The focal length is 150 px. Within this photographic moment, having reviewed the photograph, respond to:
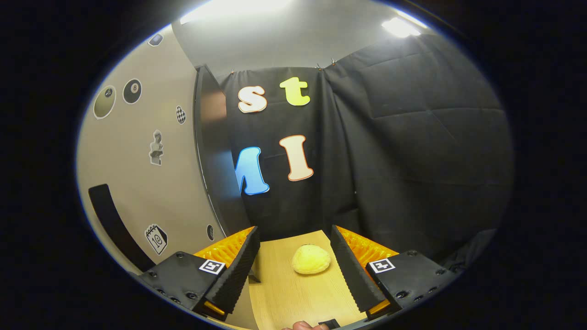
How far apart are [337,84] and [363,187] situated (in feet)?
2.696

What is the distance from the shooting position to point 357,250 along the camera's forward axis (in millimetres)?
90

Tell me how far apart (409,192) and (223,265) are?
0.793 m

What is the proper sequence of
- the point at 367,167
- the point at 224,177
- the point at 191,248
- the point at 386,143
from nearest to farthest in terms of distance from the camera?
the point at 191,248 → the point at 224,177 → the point at 386,143 → the point at 367,167

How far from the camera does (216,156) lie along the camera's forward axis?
41.1 centimetres

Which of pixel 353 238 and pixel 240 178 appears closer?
pixel 353 238

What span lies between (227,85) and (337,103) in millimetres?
788

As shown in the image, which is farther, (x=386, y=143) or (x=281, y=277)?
(x=386, y=143)

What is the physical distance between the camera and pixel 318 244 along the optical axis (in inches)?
27.19

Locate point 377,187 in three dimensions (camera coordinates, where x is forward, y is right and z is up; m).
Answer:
(0.721, 0.467, -0.119)

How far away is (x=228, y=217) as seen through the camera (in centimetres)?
38.6

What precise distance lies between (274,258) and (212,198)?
21.69 inches

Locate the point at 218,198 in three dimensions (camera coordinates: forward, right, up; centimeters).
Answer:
(35.5, -20.6, -9.3)

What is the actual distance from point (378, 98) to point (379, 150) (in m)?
0.336

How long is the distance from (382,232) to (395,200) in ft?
0.818

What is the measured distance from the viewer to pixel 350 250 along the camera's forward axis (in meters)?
0.088

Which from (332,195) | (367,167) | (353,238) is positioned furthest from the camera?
(332,195)

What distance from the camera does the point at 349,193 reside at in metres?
0.893

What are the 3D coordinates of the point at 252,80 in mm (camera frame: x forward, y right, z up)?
(841, -296, 711)

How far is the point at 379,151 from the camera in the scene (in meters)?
0.699

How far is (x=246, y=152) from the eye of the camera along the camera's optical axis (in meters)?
0.821

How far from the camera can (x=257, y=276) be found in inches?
18.80

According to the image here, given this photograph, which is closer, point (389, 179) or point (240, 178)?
point (389, 179)
